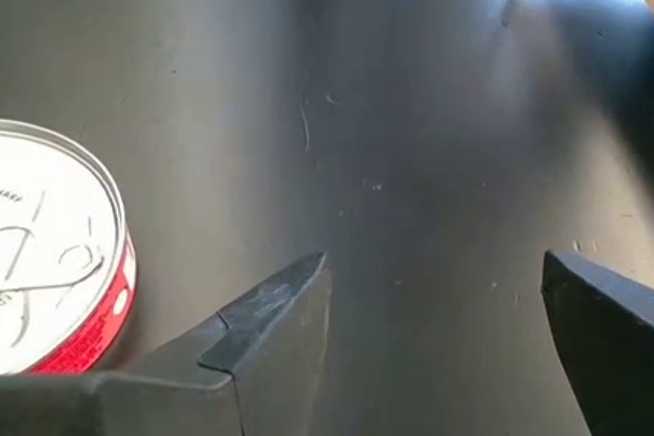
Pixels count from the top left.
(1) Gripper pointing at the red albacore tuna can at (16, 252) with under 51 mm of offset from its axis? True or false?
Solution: false
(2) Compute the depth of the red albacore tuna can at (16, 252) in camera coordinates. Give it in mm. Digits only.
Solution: 136
